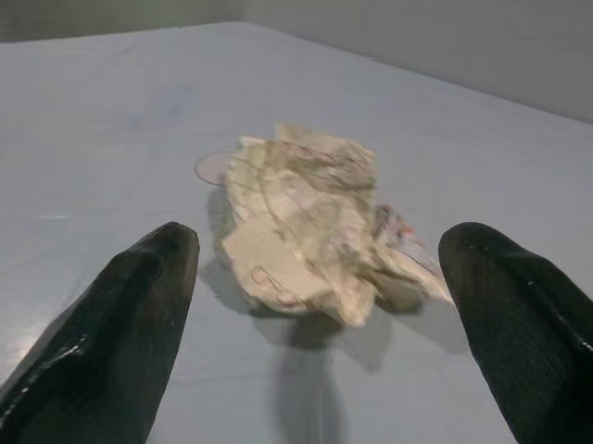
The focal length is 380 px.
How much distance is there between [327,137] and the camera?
0.723 ft

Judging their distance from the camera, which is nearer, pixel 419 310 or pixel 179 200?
pixel 419 310

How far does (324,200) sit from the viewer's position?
0.701 feet

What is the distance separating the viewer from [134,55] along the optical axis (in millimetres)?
466

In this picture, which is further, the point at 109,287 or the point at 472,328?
the point at 472,328

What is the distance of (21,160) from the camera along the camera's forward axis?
10.26 inches

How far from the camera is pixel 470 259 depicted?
3.45 inches

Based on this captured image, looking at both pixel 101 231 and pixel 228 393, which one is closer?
pixel 228 393

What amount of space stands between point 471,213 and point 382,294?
12.8cm

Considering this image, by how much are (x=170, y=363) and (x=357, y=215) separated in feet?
0.460

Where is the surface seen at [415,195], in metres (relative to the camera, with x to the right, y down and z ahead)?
(0.088, -0.015, 0.280)

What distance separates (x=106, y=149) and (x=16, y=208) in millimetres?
80

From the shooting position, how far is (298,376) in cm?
15.6

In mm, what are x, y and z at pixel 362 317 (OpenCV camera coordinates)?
(29, 45, 163)

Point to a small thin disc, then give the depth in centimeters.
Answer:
[215, 166], 28.1 centimeters

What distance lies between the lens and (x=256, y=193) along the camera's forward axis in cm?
21.3

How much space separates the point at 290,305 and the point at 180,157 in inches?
6.70

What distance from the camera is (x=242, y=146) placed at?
0.232 m
